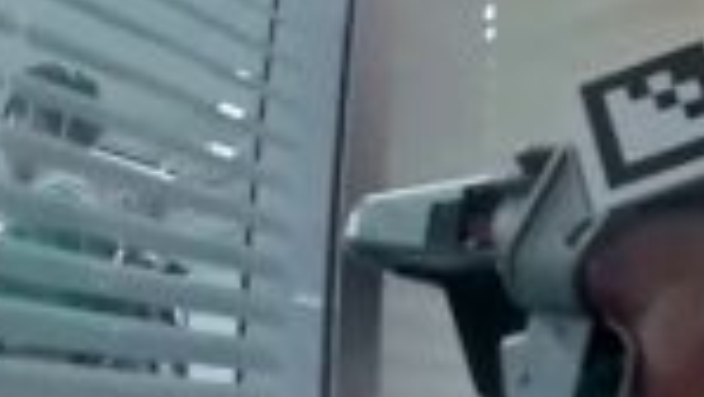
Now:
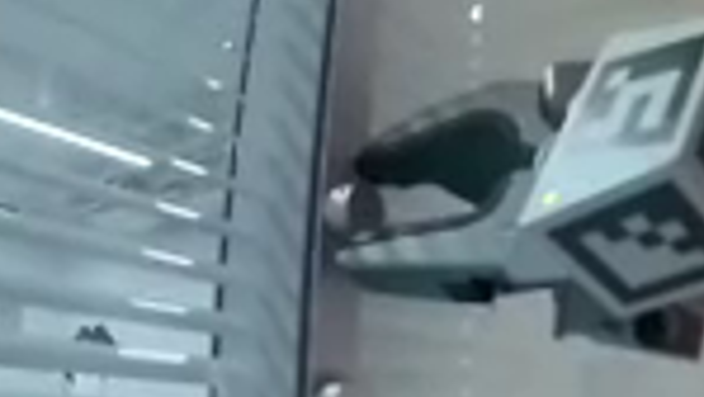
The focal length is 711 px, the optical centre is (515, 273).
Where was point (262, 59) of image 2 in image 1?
[280, 87]
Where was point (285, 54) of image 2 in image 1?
[302, 80]
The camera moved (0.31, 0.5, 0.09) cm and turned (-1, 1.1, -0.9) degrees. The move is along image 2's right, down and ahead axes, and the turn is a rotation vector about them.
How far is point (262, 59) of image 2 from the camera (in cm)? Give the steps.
In image 1: (280, 87)
Lens distortion: too large to triangulate
Depth ≈ 34.9 cm
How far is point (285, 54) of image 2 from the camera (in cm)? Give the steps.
In image 1: (302, 80)
Lens distortion: too large to triangulate
Depth ≈ 36.1 cm
